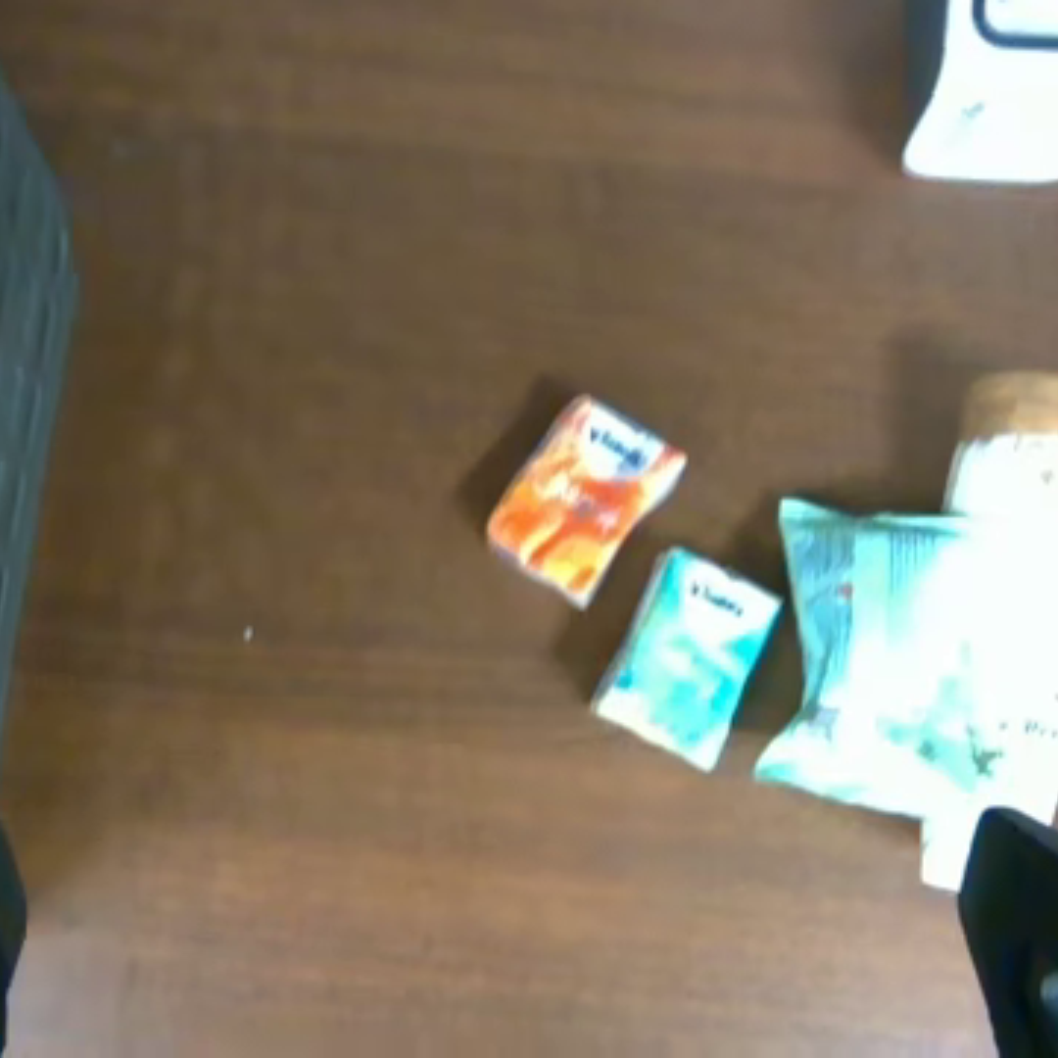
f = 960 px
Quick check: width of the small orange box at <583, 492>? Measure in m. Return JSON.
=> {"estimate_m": 0.05}
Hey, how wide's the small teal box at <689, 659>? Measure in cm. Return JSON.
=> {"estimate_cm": 5}
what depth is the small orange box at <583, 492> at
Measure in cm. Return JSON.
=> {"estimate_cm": 40}
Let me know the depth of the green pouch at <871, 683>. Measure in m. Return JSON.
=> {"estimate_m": 0.36}
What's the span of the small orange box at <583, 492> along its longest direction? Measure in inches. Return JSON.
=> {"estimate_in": 3}
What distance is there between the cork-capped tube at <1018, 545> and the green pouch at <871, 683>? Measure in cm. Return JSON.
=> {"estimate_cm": 9}
